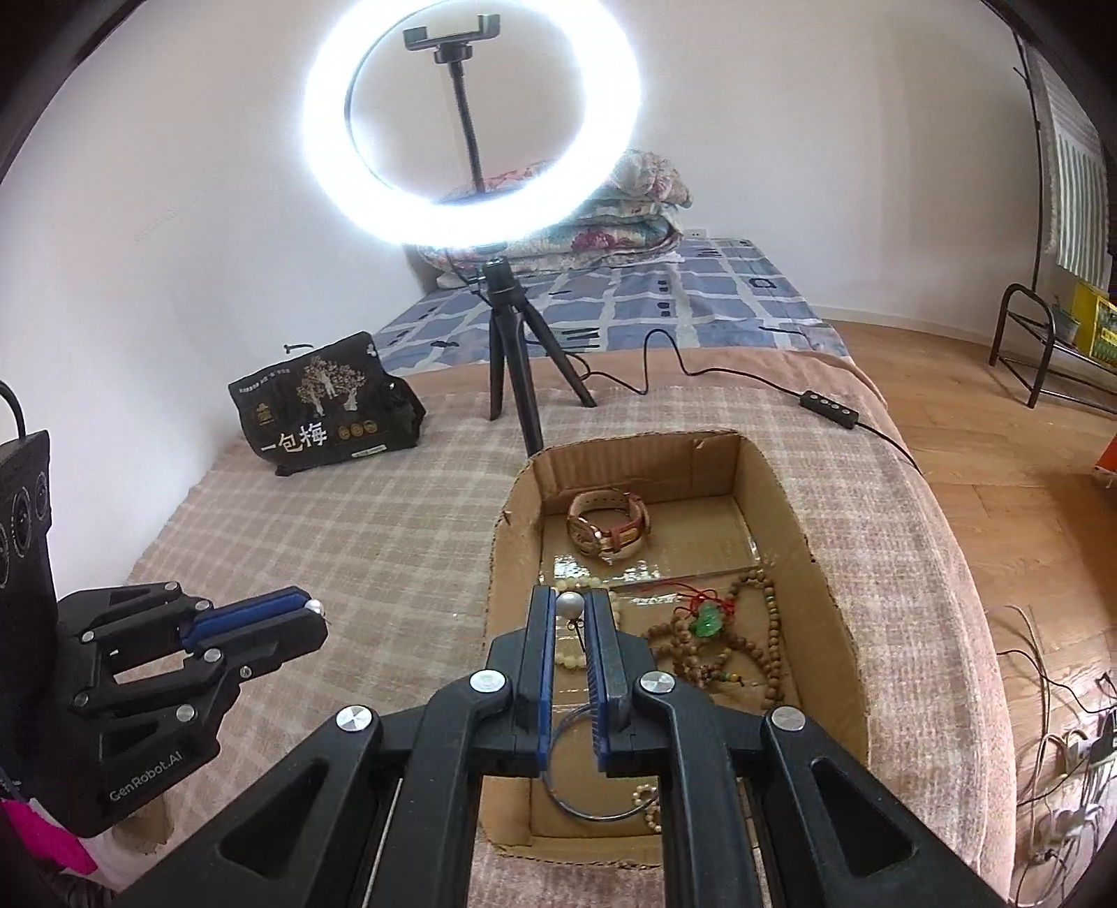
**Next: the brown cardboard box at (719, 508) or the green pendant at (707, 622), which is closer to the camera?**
Pretty sure it's the green pendant.

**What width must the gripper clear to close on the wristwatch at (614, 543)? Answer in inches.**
roughly 2.3 inches

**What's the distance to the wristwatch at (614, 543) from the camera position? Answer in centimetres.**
28.6 centimetres, roughly.

